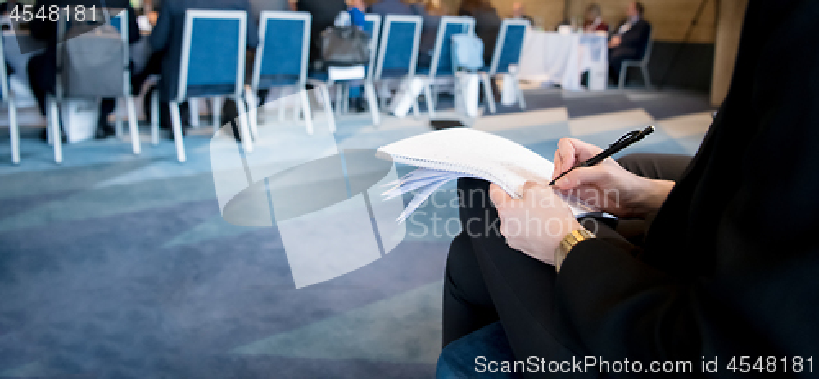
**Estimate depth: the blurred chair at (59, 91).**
371.1cm

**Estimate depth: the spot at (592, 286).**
94.0cm

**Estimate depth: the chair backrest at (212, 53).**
388.6cm

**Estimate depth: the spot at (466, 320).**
142.3cm

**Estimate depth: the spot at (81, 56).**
359.4cm

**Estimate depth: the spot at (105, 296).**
216.8cm

